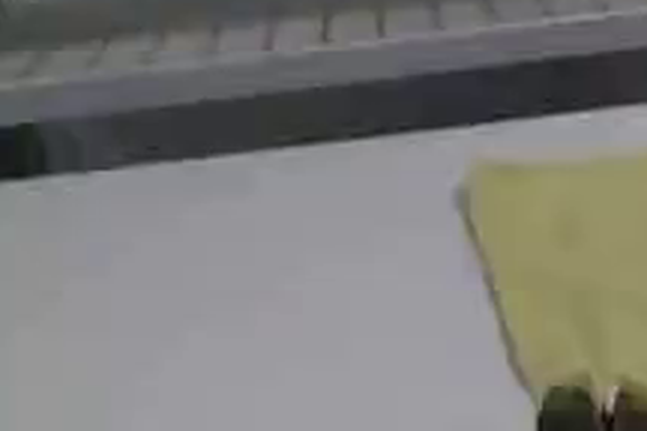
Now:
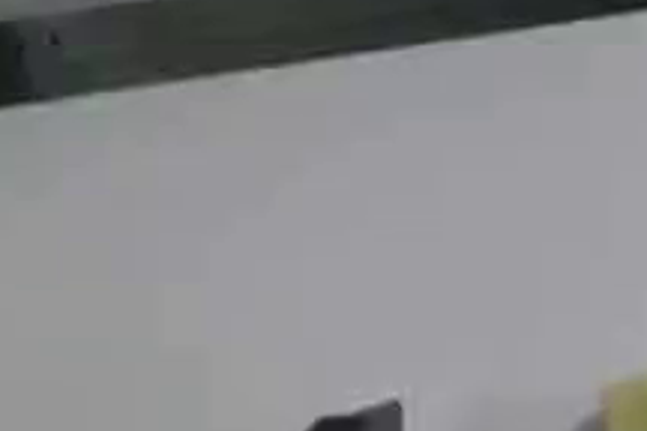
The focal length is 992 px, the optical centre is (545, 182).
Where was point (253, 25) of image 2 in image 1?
[250, 138]
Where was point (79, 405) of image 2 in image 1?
out of view
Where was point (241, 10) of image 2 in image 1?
[240, 124]
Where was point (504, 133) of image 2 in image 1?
[311, 216]
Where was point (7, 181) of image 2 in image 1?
out of view
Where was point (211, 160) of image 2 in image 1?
[77, 231]
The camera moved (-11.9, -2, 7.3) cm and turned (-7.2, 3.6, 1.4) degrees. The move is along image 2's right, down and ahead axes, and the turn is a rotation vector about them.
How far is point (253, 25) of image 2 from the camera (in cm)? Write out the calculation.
Match in image 1: (250, 138)
Lens distortion: small
Without the rotation = (250, 138) rotated by (7.2, -3.6, -1.4) degrees = (174, 18)
Parallax in x = 174 - 253 = -79 px
Pixels from centre = 174 - 545 = -371 px
Depth = (focal length × move right - pixels from centre × move ahead) / parallax = (992 × (-11.9) - (-371) × 7.3) / (-79) = (-11804.8 - (-2708.3)) / (-79) = -9096.5 / (-79) = 115.1 cm
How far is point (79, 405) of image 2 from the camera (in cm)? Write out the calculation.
Match in image 1: out of view, so can't triangulate
Depth ≈ 25.5 cm
